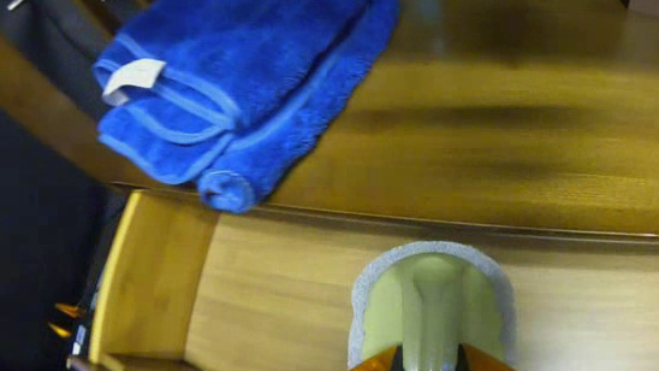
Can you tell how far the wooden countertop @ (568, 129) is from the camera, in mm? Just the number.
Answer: 176
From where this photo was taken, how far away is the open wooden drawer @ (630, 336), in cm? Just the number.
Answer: 17.9
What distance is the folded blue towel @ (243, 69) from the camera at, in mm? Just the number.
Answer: 205
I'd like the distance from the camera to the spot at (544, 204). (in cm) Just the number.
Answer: 16.3
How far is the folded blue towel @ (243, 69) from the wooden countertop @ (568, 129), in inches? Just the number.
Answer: 7.0
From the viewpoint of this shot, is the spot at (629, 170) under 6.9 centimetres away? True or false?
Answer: False
